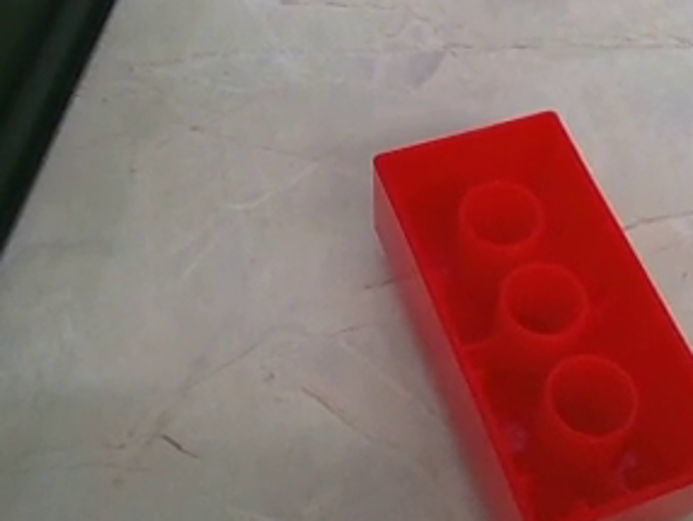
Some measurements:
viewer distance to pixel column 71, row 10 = 19 centimetres
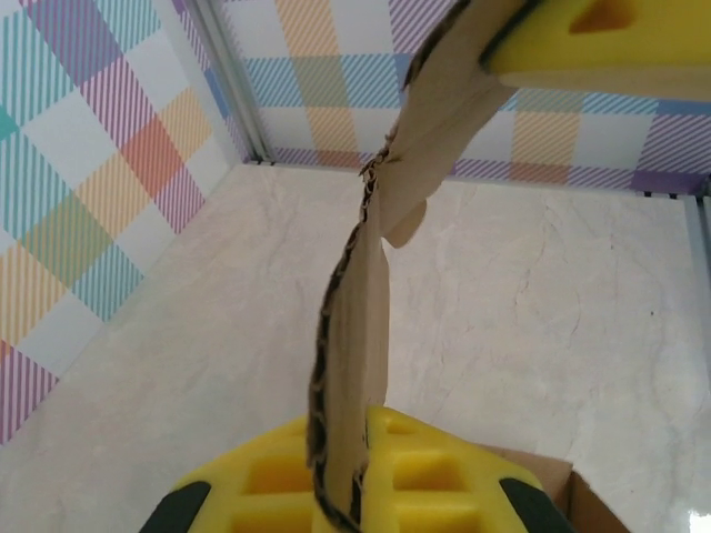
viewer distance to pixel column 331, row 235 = 64 centimetres
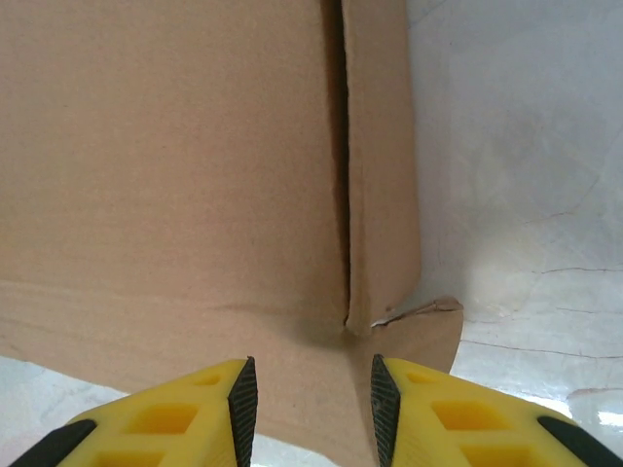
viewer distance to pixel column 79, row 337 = 17 centimetres
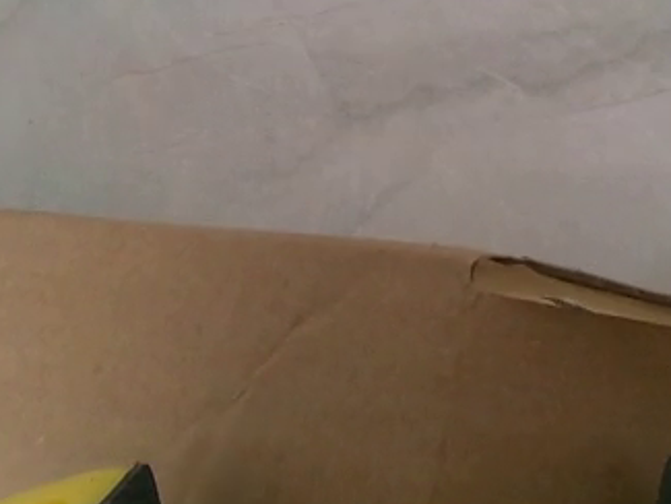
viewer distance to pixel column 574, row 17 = 25 centimetres
